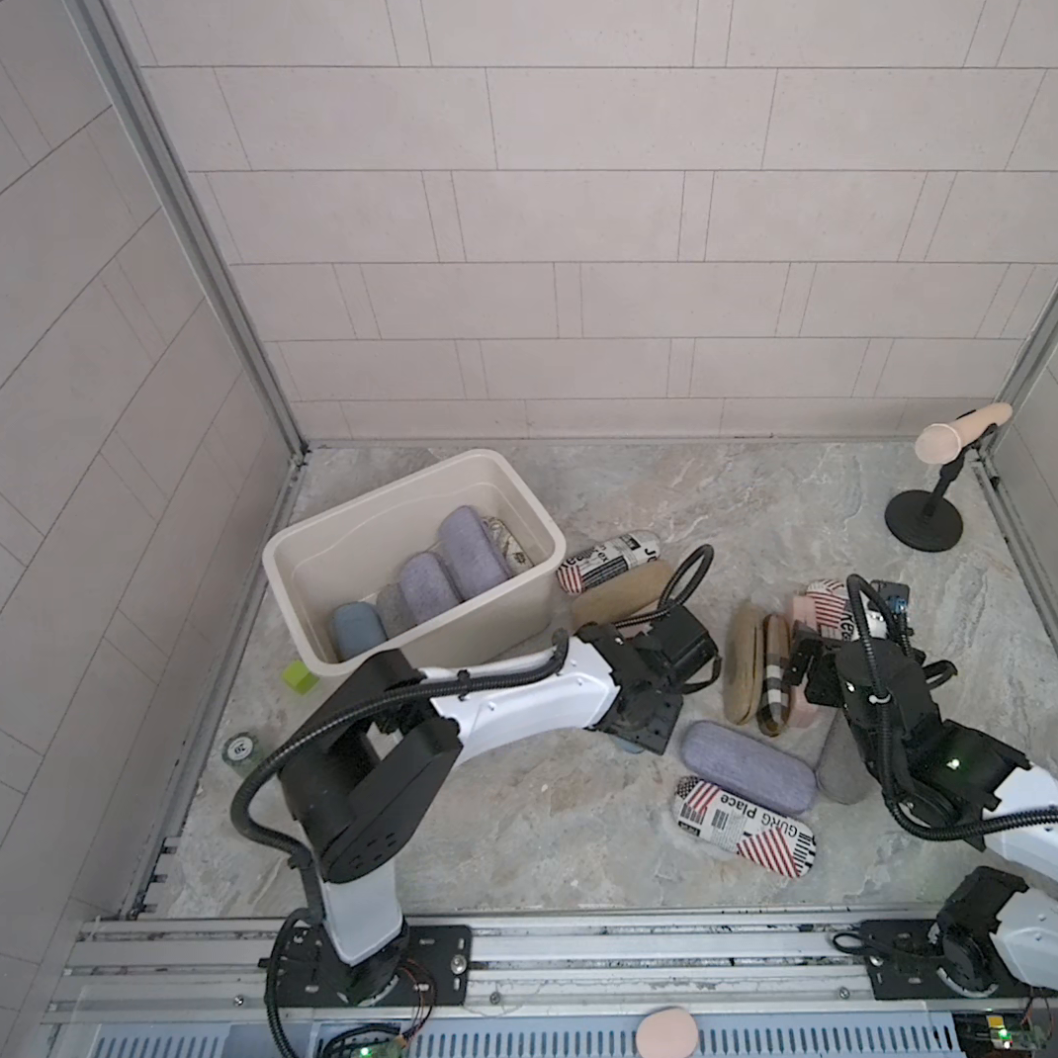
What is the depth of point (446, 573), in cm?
97.1
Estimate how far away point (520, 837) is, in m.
0.82
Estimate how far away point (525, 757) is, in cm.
88.4
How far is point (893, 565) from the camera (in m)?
1.07
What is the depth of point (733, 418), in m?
1.24
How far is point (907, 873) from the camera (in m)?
0.80
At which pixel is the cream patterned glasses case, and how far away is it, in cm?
(511, 556), 99.1 cm
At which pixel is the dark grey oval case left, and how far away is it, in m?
(395, 611), 0.975 m
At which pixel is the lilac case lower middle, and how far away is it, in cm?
(429, 590), 94.4 cm
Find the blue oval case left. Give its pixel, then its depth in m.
(357, 624), 0.961 m
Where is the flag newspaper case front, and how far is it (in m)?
(776, 842), 0.792 m
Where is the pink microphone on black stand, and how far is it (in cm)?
(930, 522), 110.2 cm
